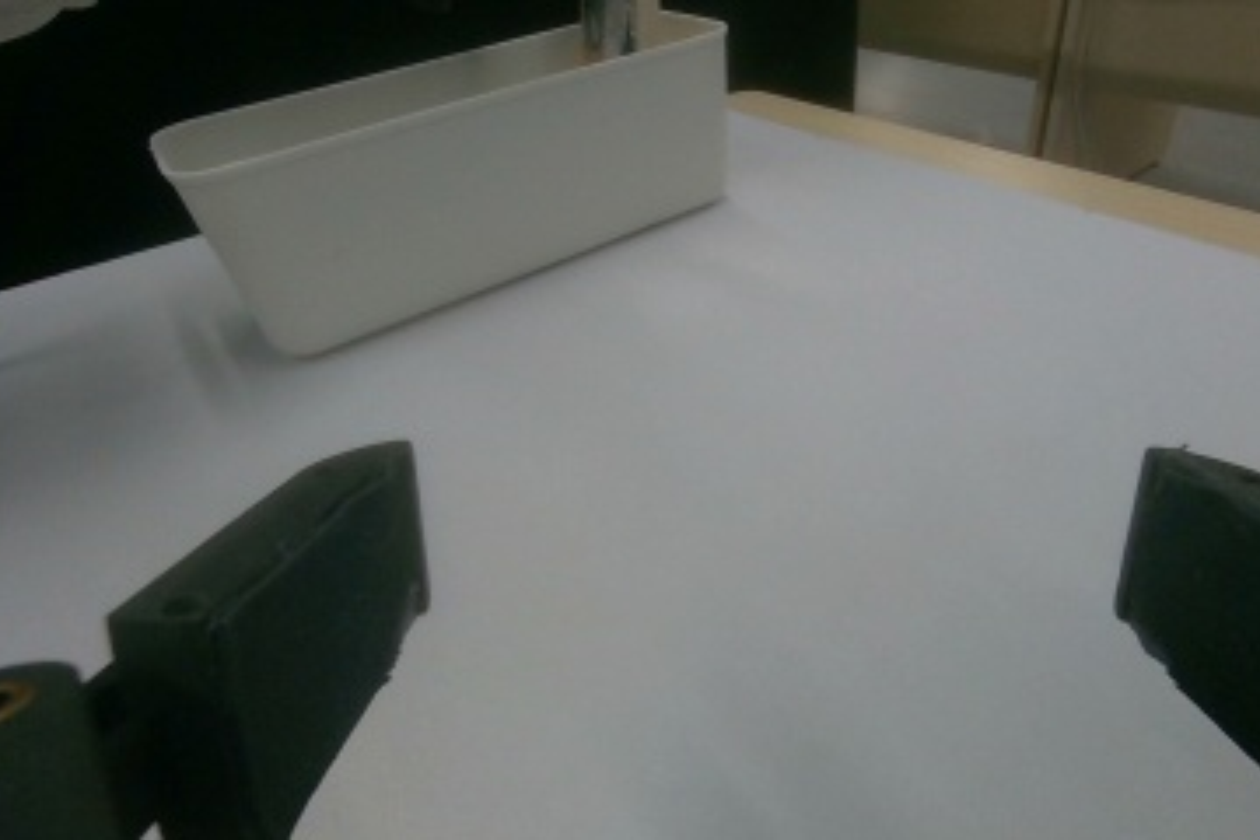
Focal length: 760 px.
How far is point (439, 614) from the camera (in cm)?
23.4
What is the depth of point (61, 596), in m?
0.255
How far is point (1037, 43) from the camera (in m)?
1.592
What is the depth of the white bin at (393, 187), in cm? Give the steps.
Actual size ≈ 25.4 cm
Opposite edges: (215, 245), (722, 120)
Apparent size = √((722 - 215)² + (245 - 120)²) = 522 px
Depth = focal length × actual size / apparent size = 760 × 25.4 / 522 = 37.0 cm
